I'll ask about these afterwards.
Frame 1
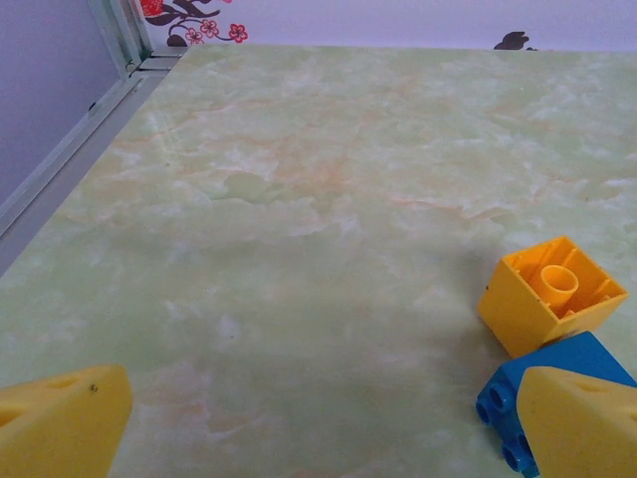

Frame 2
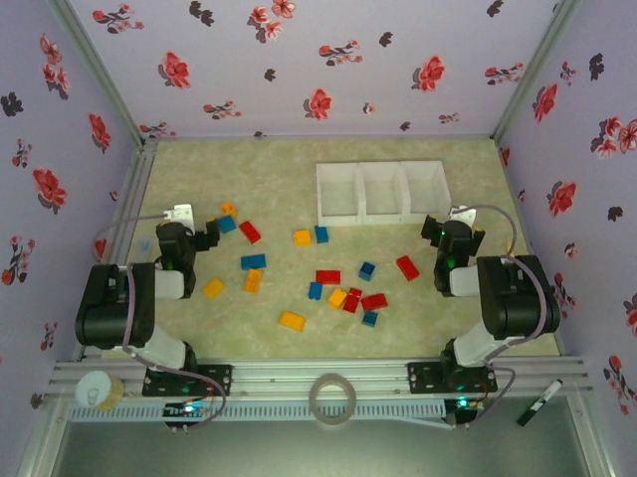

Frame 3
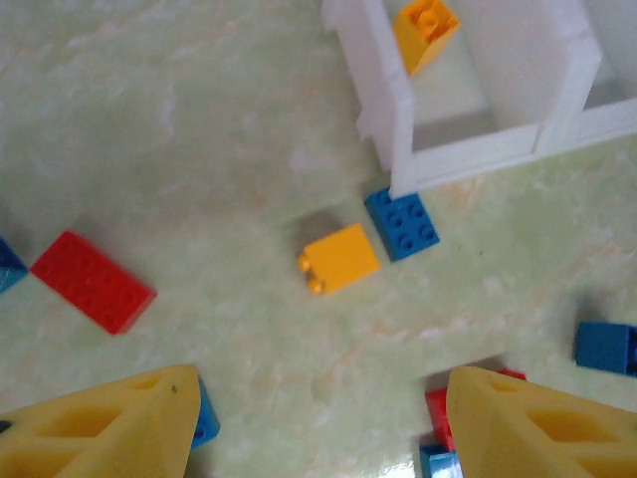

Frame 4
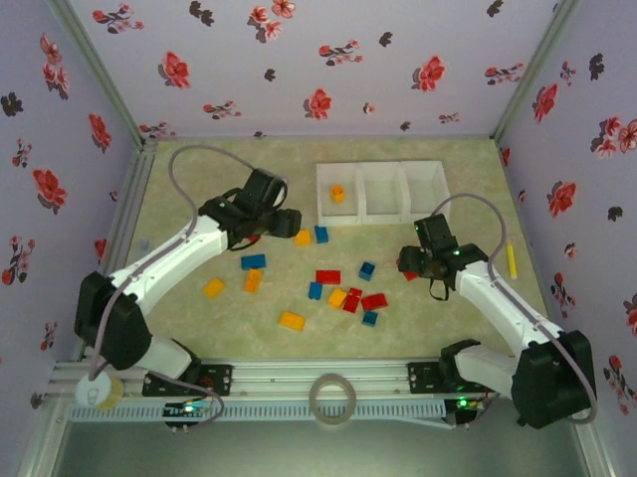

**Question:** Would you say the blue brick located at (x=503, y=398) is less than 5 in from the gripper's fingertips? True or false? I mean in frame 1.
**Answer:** true

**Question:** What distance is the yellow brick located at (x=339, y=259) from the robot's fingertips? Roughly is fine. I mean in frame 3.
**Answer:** Around 6 in, I'd say.

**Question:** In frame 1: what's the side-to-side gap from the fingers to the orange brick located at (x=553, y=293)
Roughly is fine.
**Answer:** Should be 3 in right.

